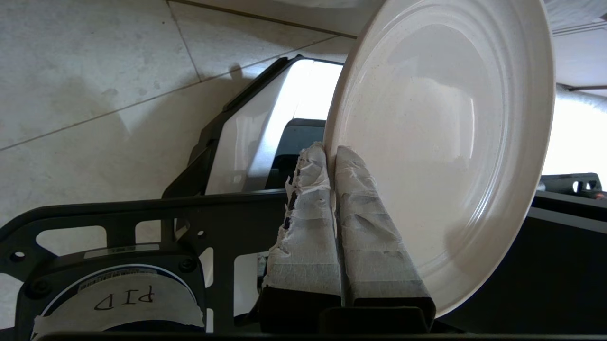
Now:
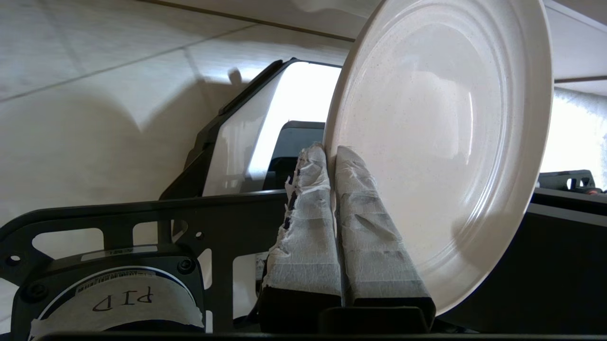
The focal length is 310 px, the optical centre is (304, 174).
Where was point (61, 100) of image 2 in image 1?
[187, 100]
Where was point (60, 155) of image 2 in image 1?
[183, 147]
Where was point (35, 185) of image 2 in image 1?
[163, 173]
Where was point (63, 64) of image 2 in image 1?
[191, 69]
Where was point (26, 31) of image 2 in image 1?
[167, 42]
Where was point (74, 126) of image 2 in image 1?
[195, 122]
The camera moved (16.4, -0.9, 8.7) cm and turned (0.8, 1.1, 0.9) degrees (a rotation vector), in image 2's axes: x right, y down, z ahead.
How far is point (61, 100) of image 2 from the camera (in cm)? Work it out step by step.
Match in image 1: (187, 100)
Lens distortion: small
Corrected for the turn = (187, 100) rotated by (-0.8, -1.1, -0.9) degrees = (179, 106)
Parallax in x = 179 - 61 = 118 px
Pixels from centre = 179 - 304 = -125 px
Depth = (focal length * move right - pixels from centre * move ahead) / parallax = (310 * 16.4 - (-125) * 8.7) / 118 = (5084 - (-1087.5)) / 118 = 6171.5 / 118 = 52.3 cm
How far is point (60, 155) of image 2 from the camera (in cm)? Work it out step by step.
Match in image 1: (183, 147)
Lens distortion: small
Corrected for the turn = (183, 147) rotated by (-0.8, -1.1, -0.9) degrees = (176, 153)
Parallax in x = 176 - 60 = 116 px
Pixels from centre = 176 - 304 = -128 px
Depth = (focal length * move right - pixels from centre * move ahead) / parallax = (310 * 16.4 - (-128) * 8.7) / 116 = (5084 - (-1113.6)) / 116 = 6197.6 / 116 = 53.4 cm
